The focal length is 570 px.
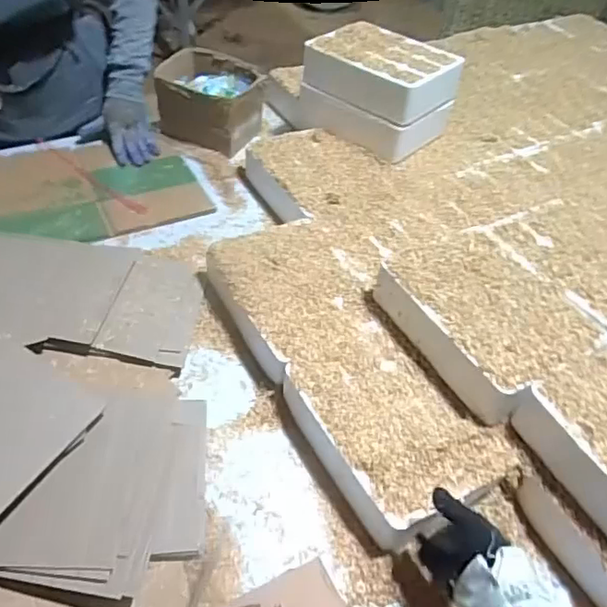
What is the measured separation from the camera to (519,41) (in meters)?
1.585

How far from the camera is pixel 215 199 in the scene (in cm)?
104.2

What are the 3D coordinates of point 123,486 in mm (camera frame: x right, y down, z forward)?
(-188, 191, 593)

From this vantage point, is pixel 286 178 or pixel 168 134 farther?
pixel 168 134

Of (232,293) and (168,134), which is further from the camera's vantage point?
(168,134)

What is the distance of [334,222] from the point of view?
3.009ft

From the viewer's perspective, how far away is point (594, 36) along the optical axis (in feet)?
5.563

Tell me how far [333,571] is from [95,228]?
0.660 m

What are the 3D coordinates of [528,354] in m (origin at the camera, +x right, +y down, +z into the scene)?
(0.257, 0.059, 0.650)

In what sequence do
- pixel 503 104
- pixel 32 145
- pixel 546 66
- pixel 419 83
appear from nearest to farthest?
pixel 419 83
pixel 32 145
pixel 503 104
pixel 546 66

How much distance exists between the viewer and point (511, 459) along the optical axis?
0.640m

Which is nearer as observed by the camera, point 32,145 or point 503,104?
point 32,145

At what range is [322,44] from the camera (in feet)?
3.472

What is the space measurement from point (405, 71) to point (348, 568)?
0.814 meters

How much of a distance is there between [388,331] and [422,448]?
0.181m

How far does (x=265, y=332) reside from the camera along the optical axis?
0.740 meters

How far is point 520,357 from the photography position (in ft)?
2.126

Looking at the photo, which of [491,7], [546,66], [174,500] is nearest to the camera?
[174,500]

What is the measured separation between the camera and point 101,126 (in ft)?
3.721

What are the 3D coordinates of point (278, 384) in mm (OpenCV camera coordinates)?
(-33, 106, 748)

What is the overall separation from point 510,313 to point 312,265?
0.936ft

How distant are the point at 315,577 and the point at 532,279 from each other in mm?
463

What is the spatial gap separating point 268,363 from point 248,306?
84 mm
